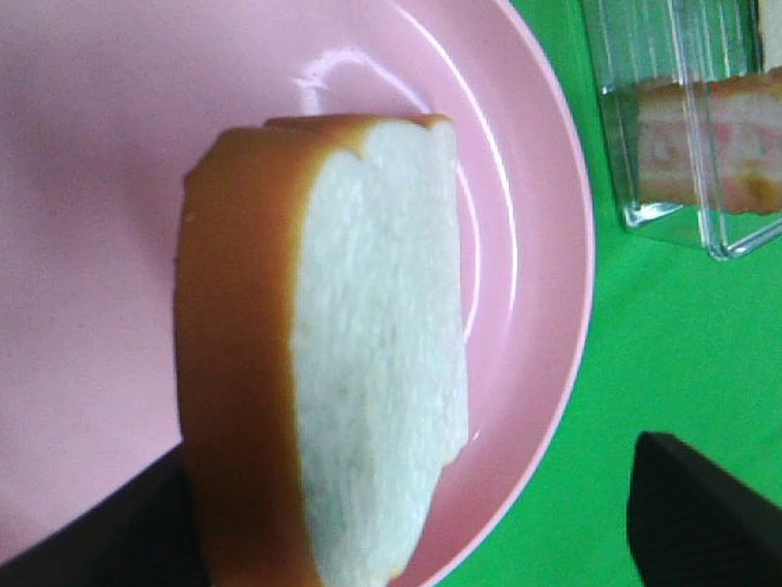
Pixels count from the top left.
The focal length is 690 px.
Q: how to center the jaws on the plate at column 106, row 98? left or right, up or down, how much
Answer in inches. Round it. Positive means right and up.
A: -3, 2
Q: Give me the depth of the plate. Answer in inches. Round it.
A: 7
